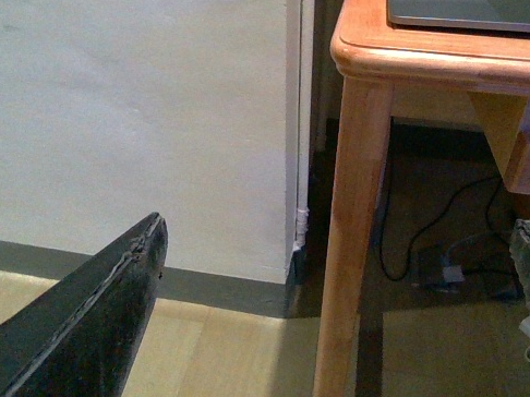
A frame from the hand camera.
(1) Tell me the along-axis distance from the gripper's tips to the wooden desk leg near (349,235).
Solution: 24.2 centimeters
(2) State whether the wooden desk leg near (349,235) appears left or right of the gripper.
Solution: Right
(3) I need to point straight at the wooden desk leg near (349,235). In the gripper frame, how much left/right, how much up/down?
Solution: 4.1 centimeters right; 21.9 centimeters down
